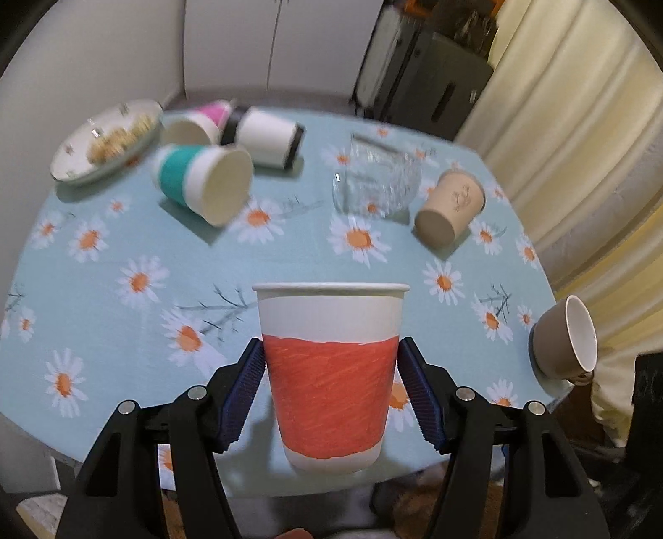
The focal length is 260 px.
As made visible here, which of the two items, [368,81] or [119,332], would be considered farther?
[368,81]

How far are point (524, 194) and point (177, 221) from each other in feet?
3.432

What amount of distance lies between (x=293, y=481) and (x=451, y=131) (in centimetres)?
133.8

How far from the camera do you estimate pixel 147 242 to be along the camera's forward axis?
20.9 cm

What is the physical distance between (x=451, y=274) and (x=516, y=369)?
0.459 ft

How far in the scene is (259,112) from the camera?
9.75 inches

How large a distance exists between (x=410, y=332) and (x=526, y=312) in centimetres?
19.5

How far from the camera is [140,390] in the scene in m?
0.145

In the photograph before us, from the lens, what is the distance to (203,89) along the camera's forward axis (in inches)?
43.08

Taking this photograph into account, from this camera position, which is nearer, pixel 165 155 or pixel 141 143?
pixel 165 155

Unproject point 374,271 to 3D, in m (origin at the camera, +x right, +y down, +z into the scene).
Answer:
(0.042, 0.002, 0.250)

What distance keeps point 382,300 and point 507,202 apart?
46.0 cm

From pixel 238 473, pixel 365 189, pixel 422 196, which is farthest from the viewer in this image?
pixel 422 196

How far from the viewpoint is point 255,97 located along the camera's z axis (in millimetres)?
1184

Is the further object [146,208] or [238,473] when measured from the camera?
[146,208]

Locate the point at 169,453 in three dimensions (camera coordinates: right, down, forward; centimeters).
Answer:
(-12.1, 13.4, 12.7)

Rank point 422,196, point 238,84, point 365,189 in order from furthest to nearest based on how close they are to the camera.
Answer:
point 238,84 > point 422,196 > point 365,189

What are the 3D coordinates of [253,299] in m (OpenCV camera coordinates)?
(-0.065, 0.024, 0.209)

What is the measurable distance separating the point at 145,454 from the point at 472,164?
1.912ft

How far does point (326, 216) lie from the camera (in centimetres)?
27.1

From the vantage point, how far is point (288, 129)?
25.3cm

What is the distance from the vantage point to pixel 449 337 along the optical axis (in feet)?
0.755

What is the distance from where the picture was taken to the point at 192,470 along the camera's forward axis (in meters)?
0.043
